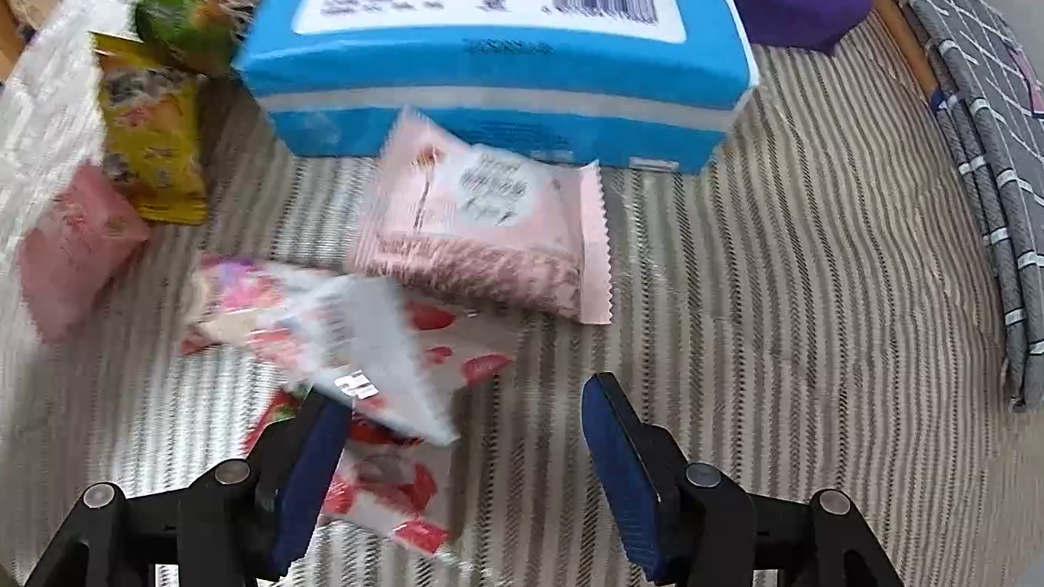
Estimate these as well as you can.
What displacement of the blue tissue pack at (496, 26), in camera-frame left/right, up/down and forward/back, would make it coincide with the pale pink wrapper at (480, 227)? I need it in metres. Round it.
Left 0.00 m, down 0.05 m and forward 0.02 m.
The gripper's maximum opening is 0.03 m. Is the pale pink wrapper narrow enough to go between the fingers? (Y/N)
N.
